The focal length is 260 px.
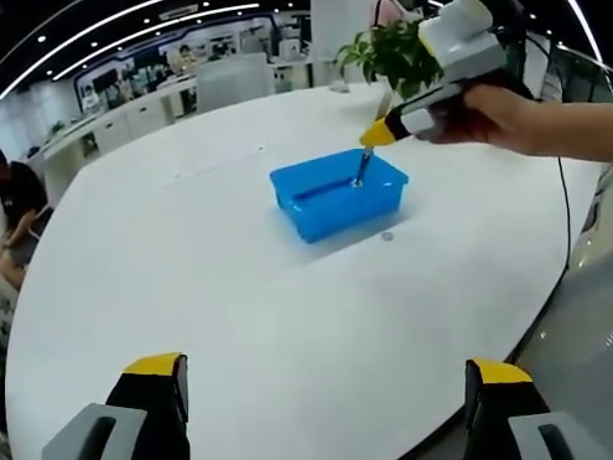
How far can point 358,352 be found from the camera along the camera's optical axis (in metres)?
0.224

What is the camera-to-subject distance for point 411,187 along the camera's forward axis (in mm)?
420

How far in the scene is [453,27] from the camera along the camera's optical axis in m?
0.146

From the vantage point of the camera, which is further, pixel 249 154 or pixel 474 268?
pixel 249 154

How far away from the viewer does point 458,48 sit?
155 millimetres

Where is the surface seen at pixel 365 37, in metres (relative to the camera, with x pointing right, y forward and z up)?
(0.163, 0.610, 0.572)

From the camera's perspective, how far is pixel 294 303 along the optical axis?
27.5 centimetres

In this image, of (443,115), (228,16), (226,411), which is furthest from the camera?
(228,16)

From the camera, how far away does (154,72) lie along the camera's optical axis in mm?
3648

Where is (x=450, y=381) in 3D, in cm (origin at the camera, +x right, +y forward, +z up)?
(12.9, 18.5, -14.0)

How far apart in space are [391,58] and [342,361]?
712 millimetres

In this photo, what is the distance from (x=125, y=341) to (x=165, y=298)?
81 mm

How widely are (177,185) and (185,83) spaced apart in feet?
8.020

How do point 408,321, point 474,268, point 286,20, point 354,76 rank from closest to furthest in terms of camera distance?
point 408,321 < point 474,268 < point 354,76 < point 286,20

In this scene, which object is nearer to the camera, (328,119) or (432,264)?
(432,264)

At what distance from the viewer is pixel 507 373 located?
0.220 feet

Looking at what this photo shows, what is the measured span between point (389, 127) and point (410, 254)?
0.518 feet

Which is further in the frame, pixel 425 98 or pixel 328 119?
pixel 328 119

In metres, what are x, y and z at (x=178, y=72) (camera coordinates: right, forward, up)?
(-2.463, 3.844, 2.922)

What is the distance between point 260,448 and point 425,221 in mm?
349

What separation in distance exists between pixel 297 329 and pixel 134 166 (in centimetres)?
68.5

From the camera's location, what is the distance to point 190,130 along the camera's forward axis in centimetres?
78.5

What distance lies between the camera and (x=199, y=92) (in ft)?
4.267
